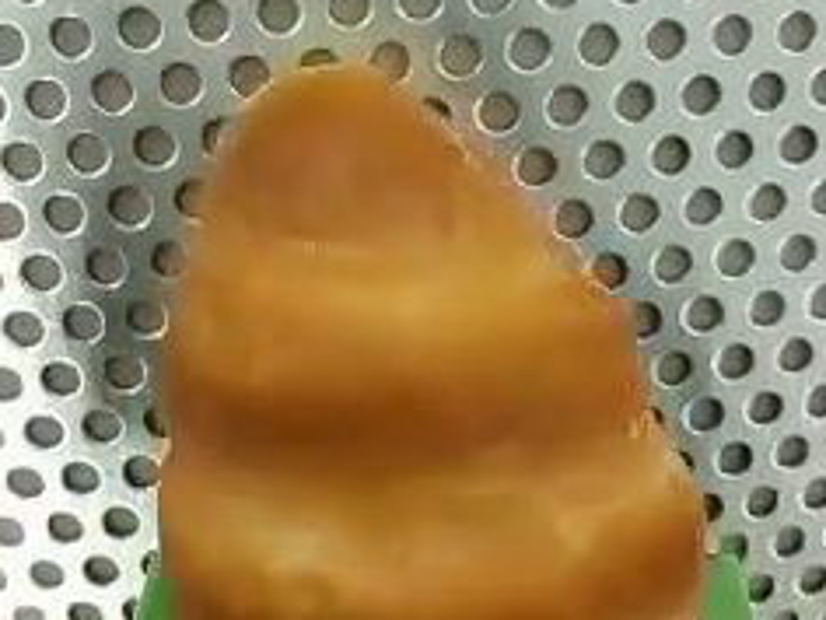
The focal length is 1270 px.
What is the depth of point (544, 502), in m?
0.11
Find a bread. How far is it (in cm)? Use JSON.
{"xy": [428, 502], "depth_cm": 10.4}
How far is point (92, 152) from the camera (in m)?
0.14
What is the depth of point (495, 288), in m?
0.11
